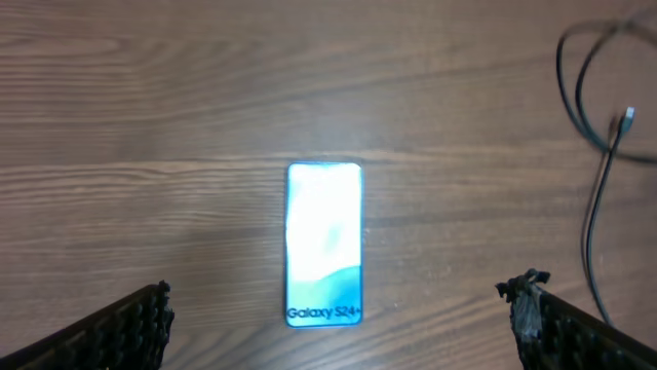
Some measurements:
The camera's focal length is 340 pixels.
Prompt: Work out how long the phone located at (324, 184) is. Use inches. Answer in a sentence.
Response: Tip to tip, the phone located at (324, 184) measures about 6.2 in.

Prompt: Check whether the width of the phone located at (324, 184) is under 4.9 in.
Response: Yep.

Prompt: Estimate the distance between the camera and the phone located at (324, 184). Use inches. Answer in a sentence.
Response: The phone located at (324, 184) has a depth from the camera of 13.2 in.

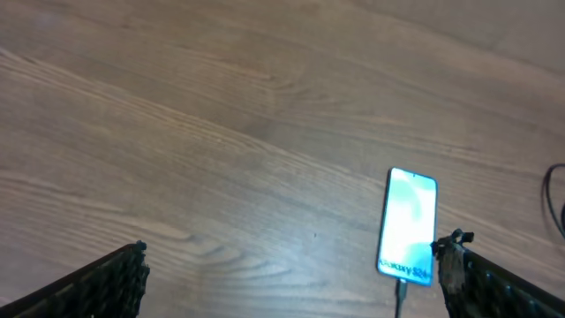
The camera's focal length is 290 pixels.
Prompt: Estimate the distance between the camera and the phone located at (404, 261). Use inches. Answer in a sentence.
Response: The phone located at (404, 261) has a depth from the camera of 15.3 in.

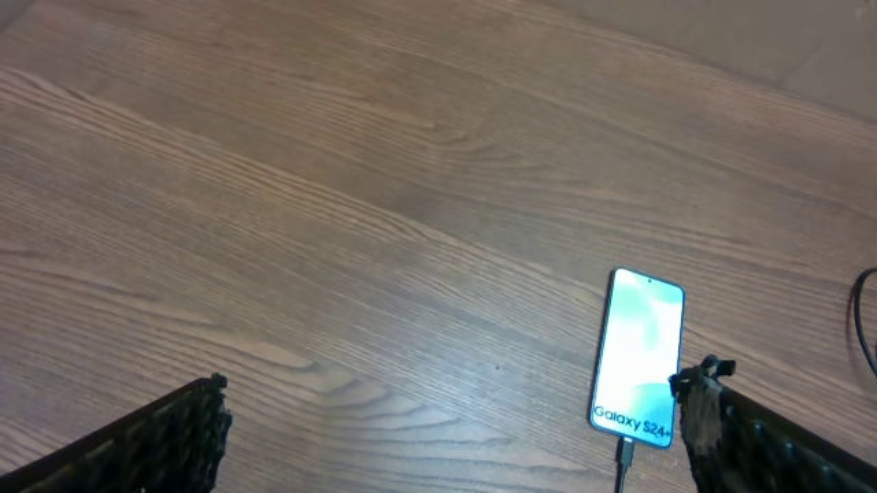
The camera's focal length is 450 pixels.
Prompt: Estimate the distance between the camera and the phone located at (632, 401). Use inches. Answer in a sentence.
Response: The phone located at (632, 401) has a depth from the camera of 15.8 in.

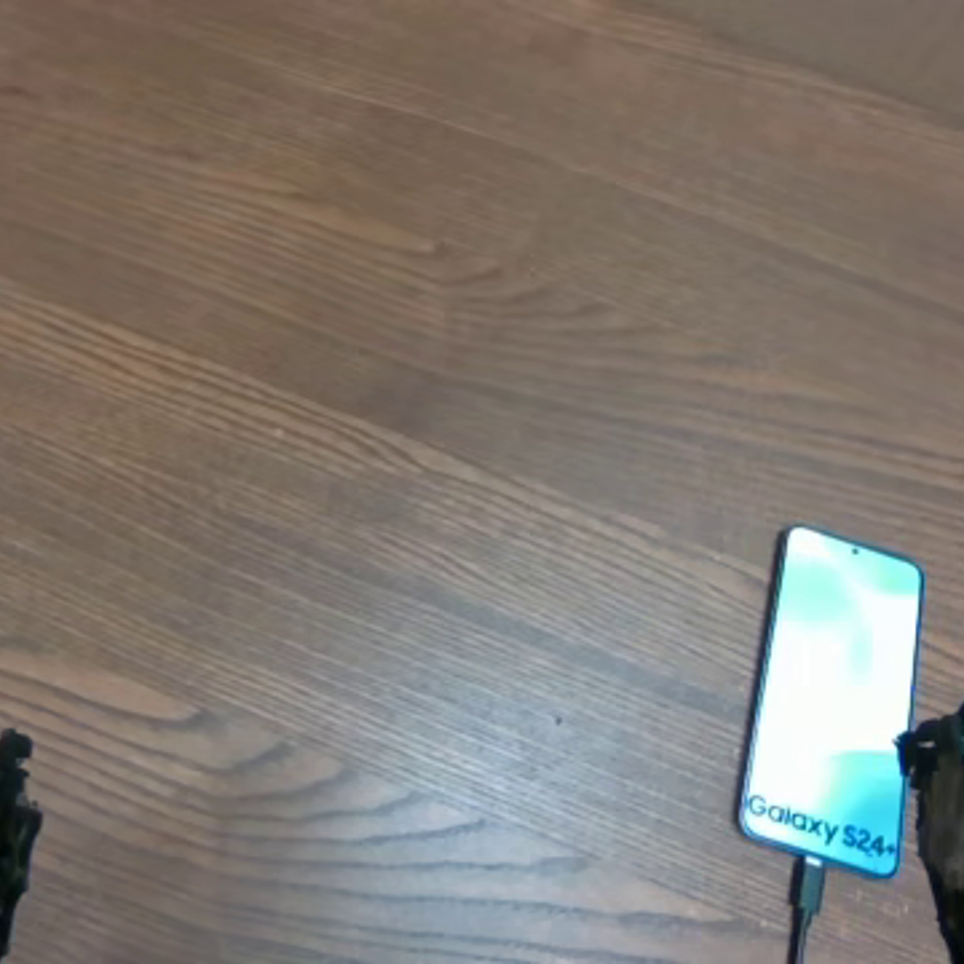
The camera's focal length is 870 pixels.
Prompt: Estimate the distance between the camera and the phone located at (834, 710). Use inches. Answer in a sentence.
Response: The phone located at (834, 710) has a depth from the camera of 16.4 in.

